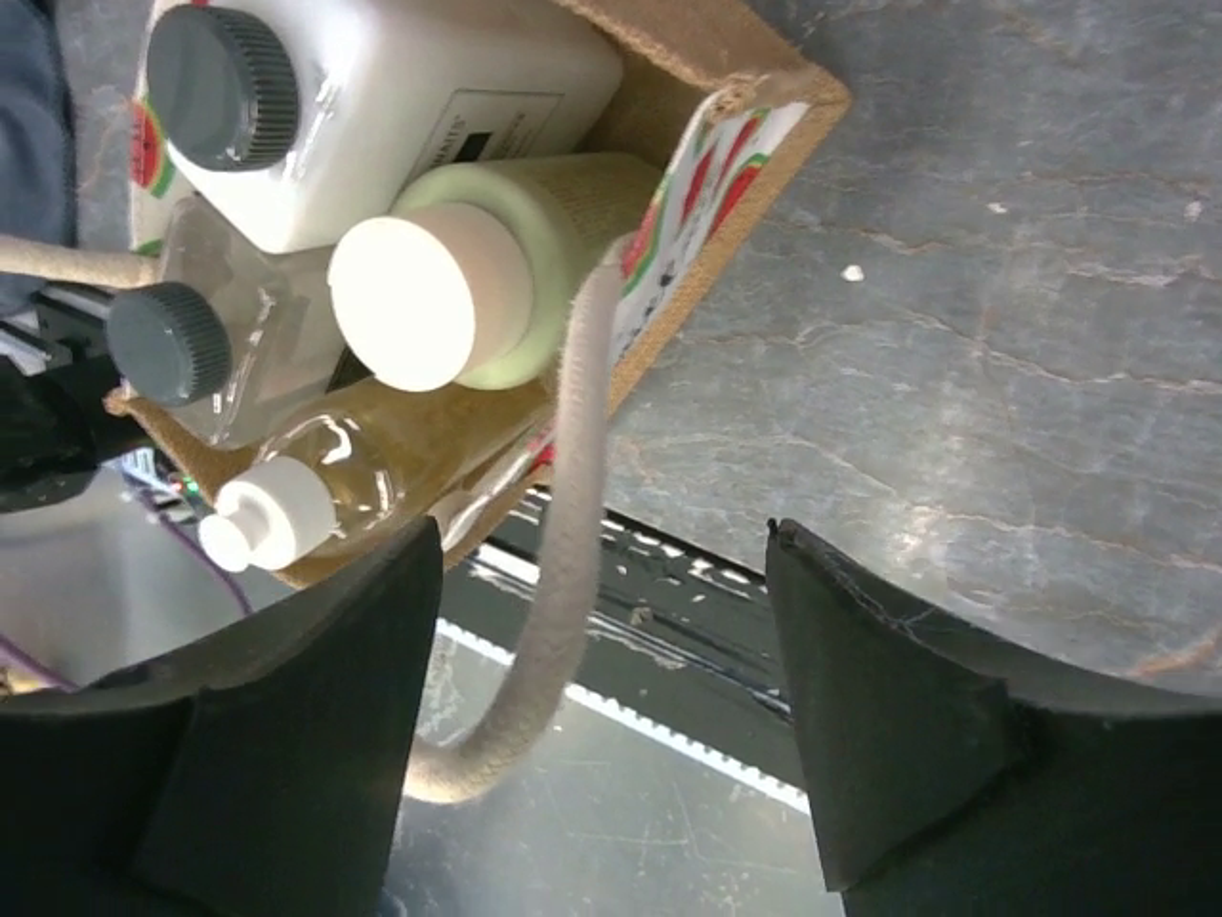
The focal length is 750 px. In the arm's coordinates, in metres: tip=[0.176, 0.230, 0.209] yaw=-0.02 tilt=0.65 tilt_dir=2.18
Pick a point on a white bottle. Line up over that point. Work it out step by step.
White bottle: pixel (298, 119)
Going straight down, the gripper lands at: (601, 545)
Error right in the image: about -0.092 m
Error up in the image: about 0.081 m
Image right, in the arm's axes = (cos(yaw), sin(yaw)) = (cos(-0.02), sin(-0.02)) = (1.000, -0.020)
Image up, in the arm's axes = (-sin(yaw), cos(yaw)) = (0.020, 1.000)
Move = error right * image right + error up * image up = -0.092 * (1.000, -0.020) + 0.081 * (0.020, 1.000) = (-0.090, 0.083) m
Goal = tip + move = (0.176, 0.230) + (-0.090, 0.083) = (0.086, 0.313) m
Distance to move = sqrt((-0.090)^2 + 0.083^2) = 0.122 m
Lined up to begin with (within 0.02 m)? 0.122 >= 0.02, so no
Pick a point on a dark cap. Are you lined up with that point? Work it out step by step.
Dark cap: pixel (222, 85)
Going straight down, the gripper lands at: (601, 545)
Error right in the image: about -0.101 m
Error up in the image: about 0.088 m
Image right, in the arm's axes = (cos(yaw), sin(yaw)) = (cos(-0.02), sin(-0.02)) = (1.000, -0.020)
Image up, in the arm's axes = (-sin(yaw), cos(yaw)) = (0.020, 1.000)
Move = error right * image right + error up * image up = -0.101 * (1.000, -0.020) + 0.088 * (0.020, 1.000) = (-0.099, 0.090) m
Goal = tip + move = (0.176, 0.230) + (-0.099, 0.090) = (0.077, 0.320) m
Distance to move = sqrt((-0.099)^2 + 0.090^2) = 0.134 m
Lined up (within 0.02 m)? 0.134 >= 0.02, so no
